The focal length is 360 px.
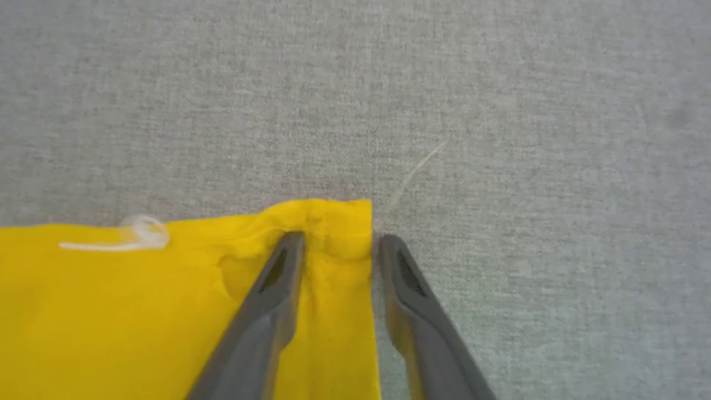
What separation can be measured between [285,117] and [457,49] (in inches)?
2.29

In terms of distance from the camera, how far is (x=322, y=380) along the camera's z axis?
0.335ft

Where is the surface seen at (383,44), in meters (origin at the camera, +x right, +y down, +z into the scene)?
(0.009, -0.048, 0.114)

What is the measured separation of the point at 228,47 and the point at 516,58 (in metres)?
0.090

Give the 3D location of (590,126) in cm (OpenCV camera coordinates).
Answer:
(7.2, -2.2, 11.6)

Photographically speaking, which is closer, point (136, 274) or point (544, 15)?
point (136, 274)

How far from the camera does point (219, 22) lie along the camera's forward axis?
0.110 meters

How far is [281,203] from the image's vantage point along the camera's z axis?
3.96 inches

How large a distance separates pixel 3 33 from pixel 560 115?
175mm

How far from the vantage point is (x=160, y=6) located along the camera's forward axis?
10.9 cm

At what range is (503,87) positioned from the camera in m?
0.115

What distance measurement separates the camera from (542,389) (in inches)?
3.82

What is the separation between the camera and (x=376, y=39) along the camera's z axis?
114 millimetres

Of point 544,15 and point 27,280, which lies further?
point 544,15

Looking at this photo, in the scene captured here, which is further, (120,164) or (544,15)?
(544,15)

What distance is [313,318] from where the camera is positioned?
0.342 feet

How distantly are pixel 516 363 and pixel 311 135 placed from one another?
84 mm

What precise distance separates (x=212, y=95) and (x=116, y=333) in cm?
7.4

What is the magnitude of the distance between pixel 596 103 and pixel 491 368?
0.286 ft

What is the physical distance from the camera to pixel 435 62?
0.376 feet

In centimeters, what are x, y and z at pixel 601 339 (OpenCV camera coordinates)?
(6.8, 3.9, 10.2)
